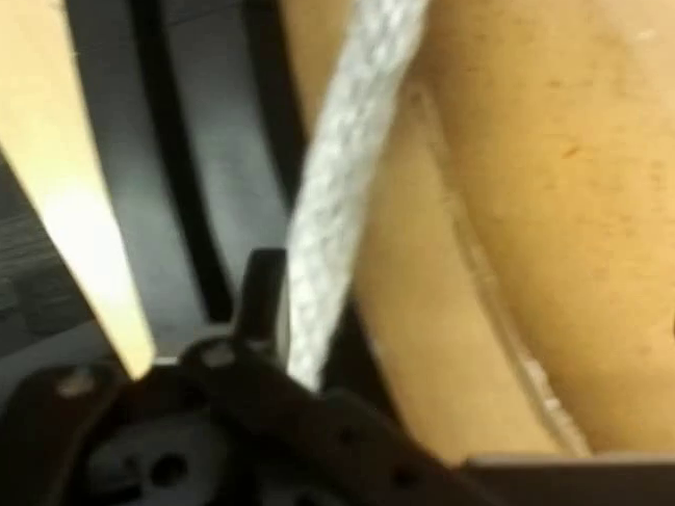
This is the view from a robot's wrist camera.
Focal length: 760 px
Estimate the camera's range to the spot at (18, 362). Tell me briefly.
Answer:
1.07 m or so.
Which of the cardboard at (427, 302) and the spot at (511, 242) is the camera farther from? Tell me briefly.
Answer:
The spot at (511, 242) sits farther back.
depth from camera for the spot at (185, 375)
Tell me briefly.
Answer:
It's about 0.11 m away.
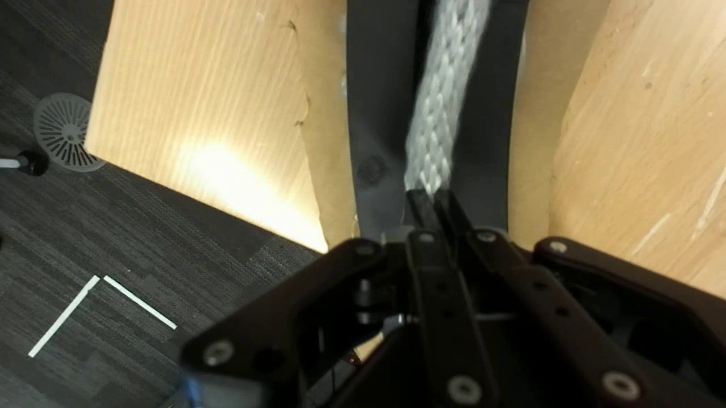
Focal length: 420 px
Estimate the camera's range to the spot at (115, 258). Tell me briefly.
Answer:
1.31 m or so.
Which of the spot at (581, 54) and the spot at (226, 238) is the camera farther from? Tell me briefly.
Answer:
The spot at (226, 238) sits farther back.
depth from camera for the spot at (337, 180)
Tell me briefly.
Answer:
It's about 0.19 m away.
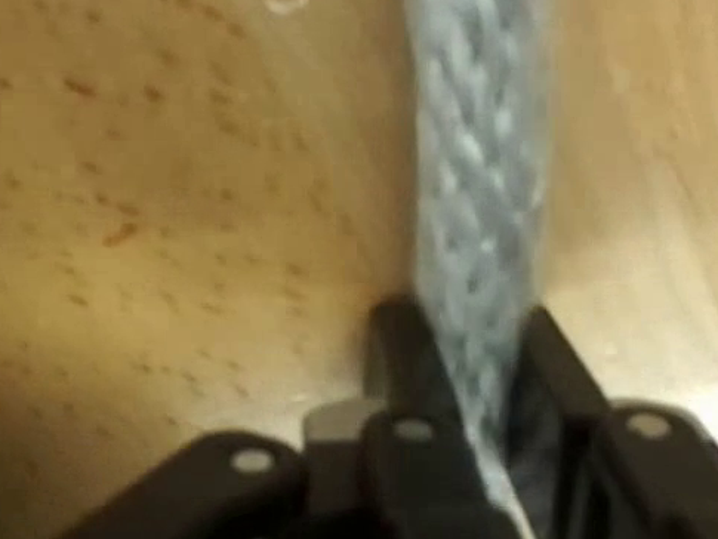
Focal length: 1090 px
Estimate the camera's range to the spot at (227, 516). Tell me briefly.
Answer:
0.11 m or so.
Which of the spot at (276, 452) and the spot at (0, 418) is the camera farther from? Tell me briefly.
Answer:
The spot at (0, 418) sits farther back.
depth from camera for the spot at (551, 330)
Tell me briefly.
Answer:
It's about 0.15 m away.
